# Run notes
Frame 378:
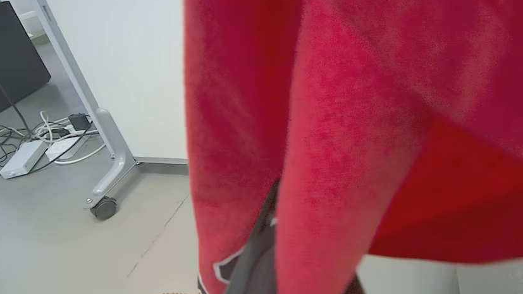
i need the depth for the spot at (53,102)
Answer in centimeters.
178.4 cm
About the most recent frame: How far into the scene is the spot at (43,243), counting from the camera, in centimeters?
85.9 cm
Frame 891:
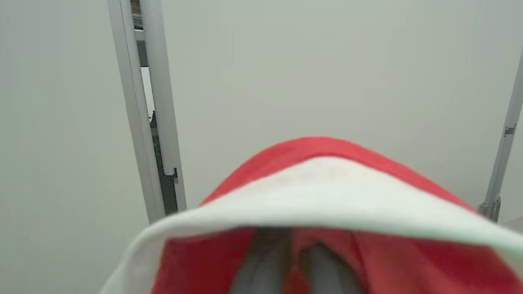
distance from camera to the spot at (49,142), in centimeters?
55.1 cm
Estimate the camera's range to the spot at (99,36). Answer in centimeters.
53.3 cm
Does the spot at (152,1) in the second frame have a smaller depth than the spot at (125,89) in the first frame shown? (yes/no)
yes
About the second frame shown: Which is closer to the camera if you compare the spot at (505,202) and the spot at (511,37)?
the spot at (511,37)
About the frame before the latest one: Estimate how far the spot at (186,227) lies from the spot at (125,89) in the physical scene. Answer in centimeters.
38.8 cm
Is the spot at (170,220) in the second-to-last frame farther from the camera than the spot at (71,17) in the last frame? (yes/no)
yes
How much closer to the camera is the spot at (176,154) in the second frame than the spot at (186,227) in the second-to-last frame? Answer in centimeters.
17.4 cm
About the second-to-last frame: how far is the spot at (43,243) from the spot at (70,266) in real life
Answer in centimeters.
15.1 cm
